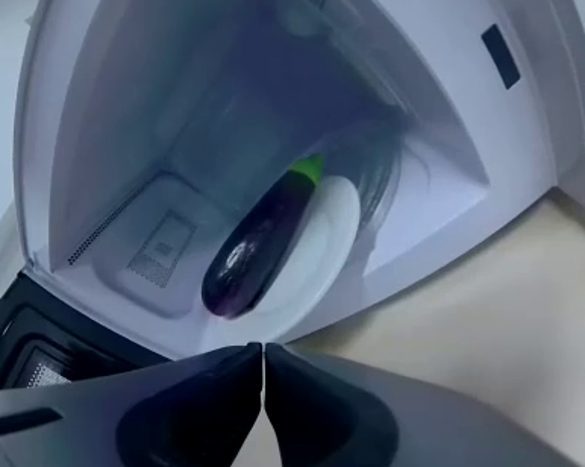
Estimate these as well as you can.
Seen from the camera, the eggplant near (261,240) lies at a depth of 0.157 m.
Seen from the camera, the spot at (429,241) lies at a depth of 0.120 m.
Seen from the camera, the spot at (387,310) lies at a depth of 0.158 m.
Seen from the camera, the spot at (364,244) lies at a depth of 0.153 m.
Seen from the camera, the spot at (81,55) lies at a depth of 0.058 m.
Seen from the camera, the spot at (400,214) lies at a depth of 0.144 m.
